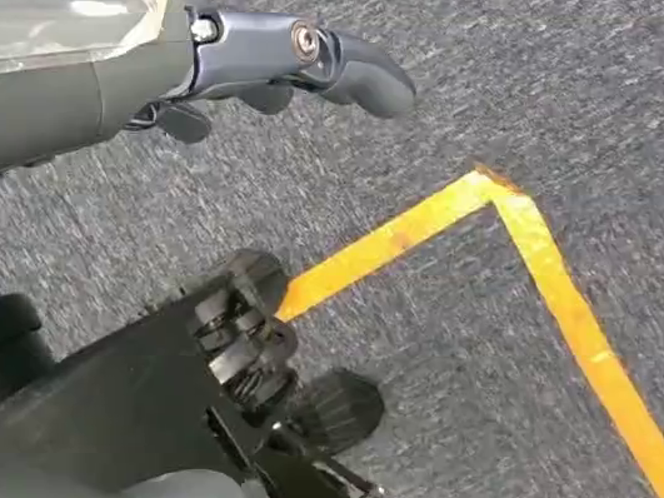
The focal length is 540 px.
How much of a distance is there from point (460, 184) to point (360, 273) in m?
0.14

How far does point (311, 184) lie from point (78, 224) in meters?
0.25

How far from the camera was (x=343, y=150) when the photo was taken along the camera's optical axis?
550 mm

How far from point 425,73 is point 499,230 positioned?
0.18m

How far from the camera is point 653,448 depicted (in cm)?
58.5

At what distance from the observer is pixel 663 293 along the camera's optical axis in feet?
1.87

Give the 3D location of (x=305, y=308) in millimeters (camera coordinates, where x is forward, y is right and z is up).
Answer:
(565, -29, -62)

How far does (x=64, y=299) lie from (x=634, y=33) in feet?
2.12

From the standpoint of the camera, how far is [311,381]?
0.57 metres

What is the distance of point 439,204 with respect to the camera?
0.56m

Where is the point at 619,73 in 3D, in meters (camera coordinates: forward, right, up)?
(0.548, 0.283, 0.174)

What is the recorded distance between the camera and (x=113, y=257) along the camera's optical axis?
55.7 cm

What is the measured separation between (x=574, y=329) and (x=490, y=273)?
0.340 feet

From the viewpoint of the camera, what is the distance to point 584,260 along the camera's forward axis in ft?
1.86

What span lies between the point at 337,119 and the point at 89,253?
0.30m

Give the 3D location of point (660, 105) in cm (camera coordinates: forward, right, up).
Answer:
(55.2, 32.4, 14.2)

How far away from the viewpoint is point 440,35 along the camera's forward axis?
540 millimetres

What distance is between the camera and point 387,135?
54.9 cm
